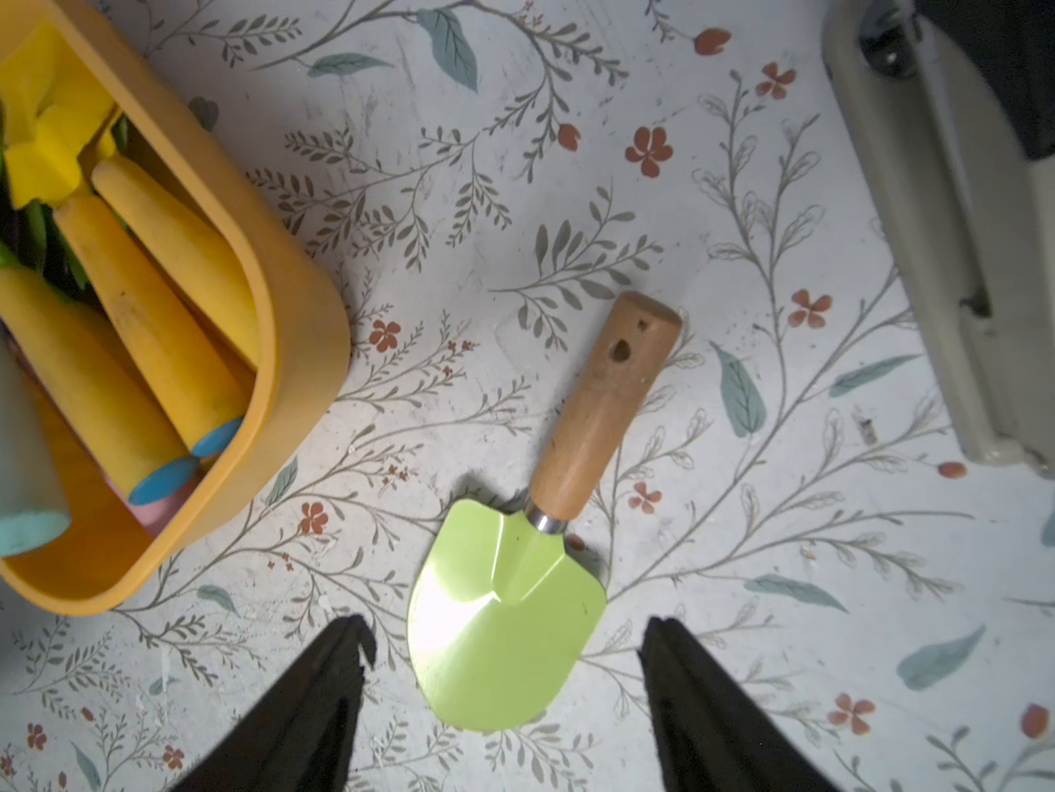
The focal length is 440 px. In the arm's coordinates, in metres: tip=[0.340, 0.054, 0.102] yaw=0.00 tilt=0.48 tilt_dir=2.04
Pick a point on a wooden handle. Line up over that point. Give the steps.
Wooden handle: at (635, 342)
Spot straight below the gripper: (557, 522)
Offset right in the image ~ 0.027 m
Offset up in the image ~ 0.063 m
Image right, in the arm's axes = (cos(yaw), sin(yaw)) = (cos(0.00), sin(0.00)) = (1.000, 0.000)
Image up, in the arm's axes = (-sin(yaw), cos(yaw)) = (0.000, 1.000)
Move = offset right * image right + offset up * image up = 0.027 * (1.000, 0.000) + 0.063 * (0.000, 1.000) = (0.027, 0.063) m
Target = tip + move = (0.340, 0.054) + (0.027, 0.063) = (0.367, 0.117) m
Length of the move = sqrt(0.027**2 + 0.063**2) = 0.069 m
Lined up already (within 0.02 m)? 0.069 >= 0.02, so no
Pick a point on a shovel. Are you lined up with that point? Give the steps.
Shovel: at (508, 603)
Spot straight below the gripper: (557, 522)
Offset right in the image ~ -0.023 m
Offset up in the image ~ -0.039 m
Image right, in the arm's axes = (cos(yaw), sin(yaw)) = (cos(0.00), sin(0.00)) = (1.000, 0.000)
Image up, in the arm's axes = (-sin(yaw), cos(yaw)) = (0.000, 1.000)
Move = offset right * image right + offset up * image up = -0.023 * (1.000, 0.000) + (-0.039) * (0.000, 1.000) = (-0.023, -0.039) m
Target = tip + move = (0.340, 0.054) + (-0.023, -0.039) = (0.317, 0.015) m
Length of the move = sqrt((-0.023)**2 + (-0.039)**2) = 0.045 m
Lined up (within 0.02 m)? 0.045 >= 0.02, so no
